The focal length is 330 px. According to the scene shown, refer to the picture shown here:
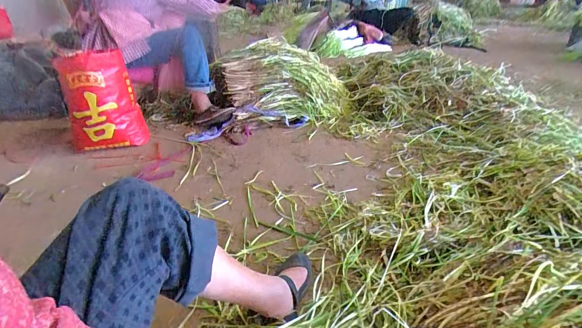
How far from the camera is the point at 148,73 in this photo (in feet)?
5.255

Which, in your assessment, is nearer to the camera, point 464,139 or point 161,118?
point 464,139

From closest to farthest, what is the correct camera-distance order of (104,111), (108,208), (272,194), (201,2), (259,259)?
(108,208)
(259,259)
(272,194)
(104,111)
(201,2)

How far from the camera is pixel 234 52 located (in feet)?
5.615

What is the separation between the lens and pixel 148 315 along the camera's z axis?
44.0 centimetres

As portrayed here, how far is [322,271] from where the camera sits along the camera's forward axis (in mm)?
795

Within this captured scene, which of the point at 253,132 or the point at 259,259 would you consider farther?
the point at 253,132

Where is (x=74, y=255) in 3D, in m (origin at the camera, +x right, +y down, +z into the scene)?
(-0.259, 0.109, 0.390)

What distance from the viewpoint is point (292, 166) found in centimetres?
123.4

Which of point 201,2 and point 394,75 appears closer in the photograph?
point 394,75

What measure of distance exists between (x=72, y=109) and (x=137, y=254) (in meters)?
1.123

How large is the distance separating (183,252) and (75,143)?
1.123m

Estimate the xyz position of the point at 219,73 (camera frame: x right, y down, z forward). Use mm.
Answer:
(-345, -434, 1571)

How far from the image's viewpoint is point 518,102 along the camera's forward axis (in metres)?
1.443

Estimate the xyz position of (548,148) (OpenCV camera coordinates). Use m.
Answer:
(0.868, -0.053, 1.100)

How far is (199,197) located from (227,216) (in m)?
0.135

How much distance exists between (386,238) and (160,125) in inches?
48.54

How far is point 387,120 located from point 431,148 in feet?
0.932

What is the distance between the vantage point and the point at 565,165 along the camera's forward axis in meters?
0.963

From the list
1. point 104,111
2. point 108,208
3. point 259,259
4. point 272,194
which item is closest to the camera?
point 108,208

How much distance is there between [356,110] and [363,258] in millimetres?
942

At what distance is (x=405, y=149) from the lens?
4.355 feet

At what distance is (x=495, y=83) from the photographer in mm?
1525
